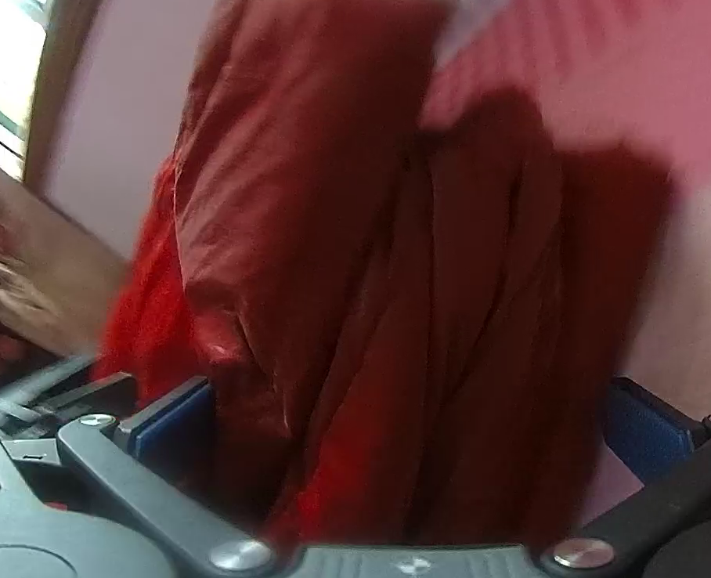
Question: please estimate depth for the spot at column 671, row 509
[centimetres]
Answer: Maybe 6.2 cm.

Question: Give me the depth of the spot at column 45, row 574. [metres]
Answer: Somewhere near 0.050 m.

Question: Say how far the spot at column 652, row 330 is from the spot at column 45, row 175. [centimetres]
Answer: ~102.5 cm

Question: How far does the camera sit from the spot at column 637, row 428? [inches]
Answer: 4.1 in.

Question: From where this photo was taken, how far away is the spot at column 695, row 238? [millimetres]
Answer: Approximately 171 mm.

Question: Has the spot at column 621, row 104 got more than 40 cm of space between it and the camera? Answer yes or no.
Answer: No.

